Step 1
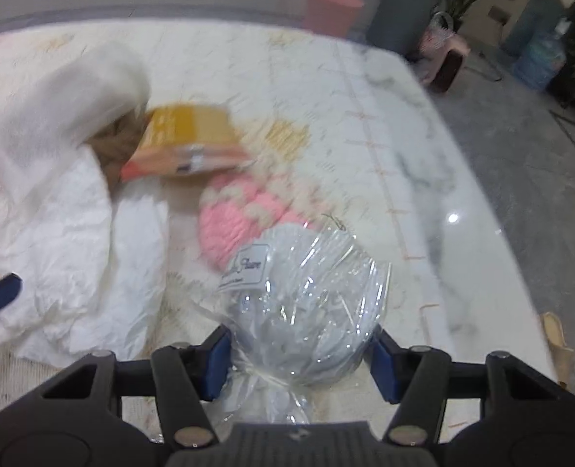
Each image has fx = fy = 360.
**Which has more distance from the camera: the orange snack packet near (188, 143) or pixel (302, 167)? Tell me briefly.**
Looks like pixel (302, 167).

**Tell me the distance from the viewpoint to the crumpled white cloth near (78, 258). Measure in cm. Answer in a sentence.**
I'd estimate 18.8 cm.

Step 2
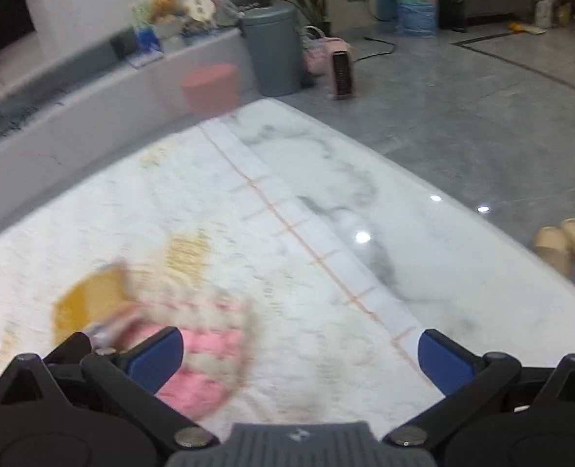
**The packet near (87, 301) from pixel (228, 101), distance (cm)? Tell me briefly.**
About 118.8 cm, straight-line.

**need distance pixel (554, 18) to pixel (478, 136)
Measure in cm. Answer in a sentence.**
It's about 280.2 cm.

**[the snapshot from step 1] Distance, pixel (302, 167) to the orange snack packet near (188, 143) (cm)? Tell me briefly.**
Roughly 11.1 cm in a straight line.

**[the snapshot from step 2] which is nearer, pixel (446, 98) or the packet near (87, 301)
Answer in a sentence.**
That's the packet near (87, 301).

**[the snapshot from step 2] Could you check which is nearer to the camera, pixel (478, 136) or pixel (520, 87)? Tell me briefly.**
Pixel (478, 136), I think.

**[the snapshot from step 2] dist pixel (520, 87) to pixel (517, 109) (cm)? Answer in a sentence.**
My estimate is 26.5 cm.

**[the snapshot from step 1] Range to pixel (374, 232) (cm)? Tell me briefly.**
Close to 28.2 cm.

